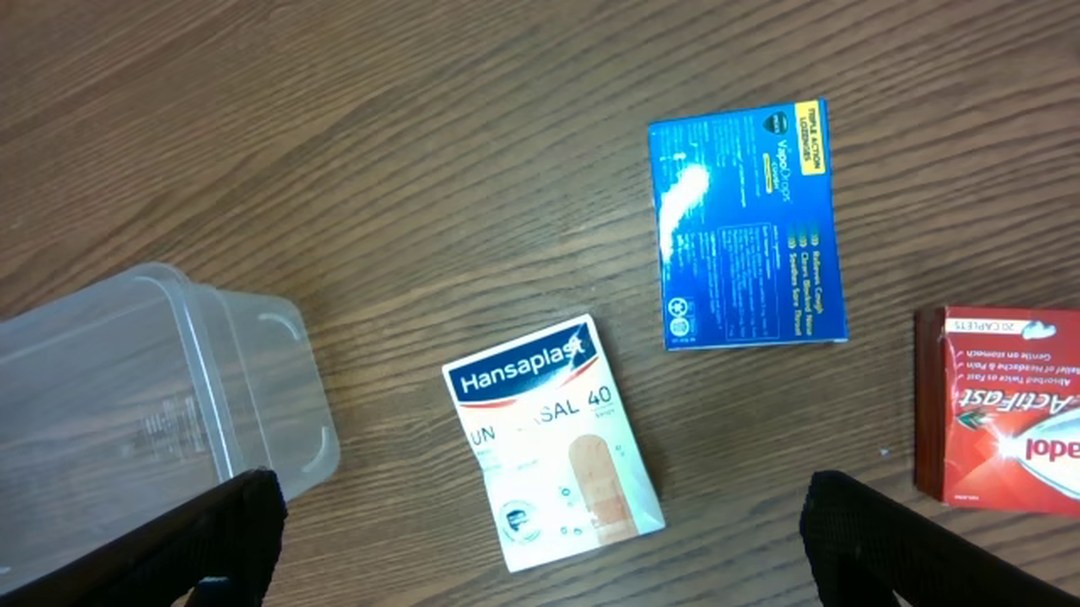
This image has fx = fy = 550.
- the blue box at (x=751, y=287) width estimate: 3.1 in
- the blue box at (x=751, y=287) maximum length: 4.4 in
